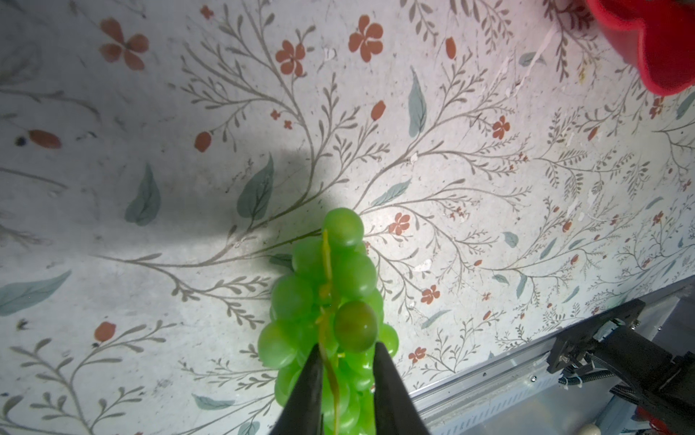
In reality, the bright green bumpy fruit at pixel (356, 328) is 1.6 centimetres wide.
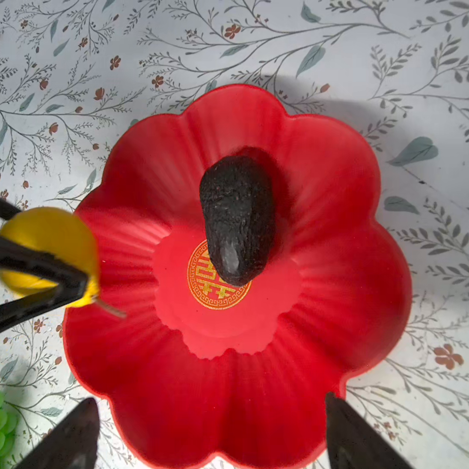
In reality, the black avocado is 5.0 centimetres wide.
